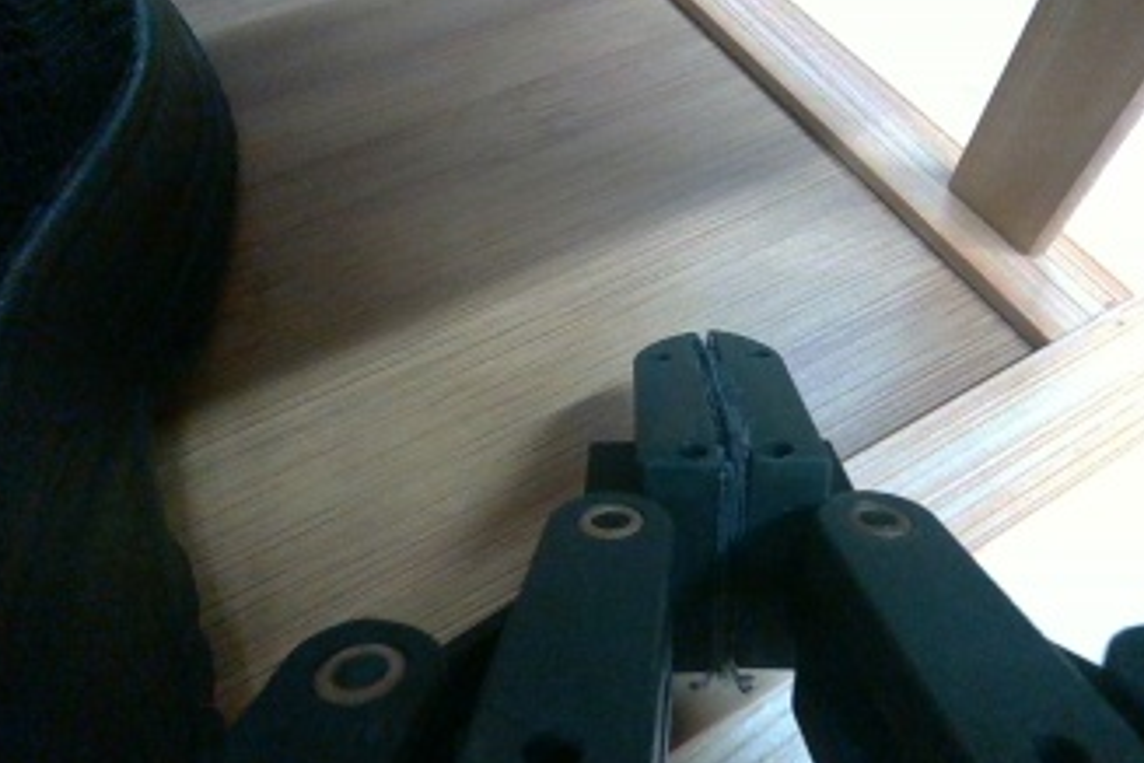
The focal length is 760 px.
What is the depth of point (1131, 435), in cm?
11.2
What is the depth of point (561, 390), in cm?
11.9
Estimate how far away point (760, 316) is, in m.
0.127
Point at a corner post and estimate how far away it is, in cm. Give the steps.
Position in the image: (1093, 78)
Edge pixels: (1026, 29), (1140, 110)
Size in the image = sqrt((1140 - 1026)^2 + (110 - 29)^2) = 140 px
Real size: about 2.0 cm
Distance = focal length * real size / size in the image = 760 * 2.0 / 140 = 10.9 cm
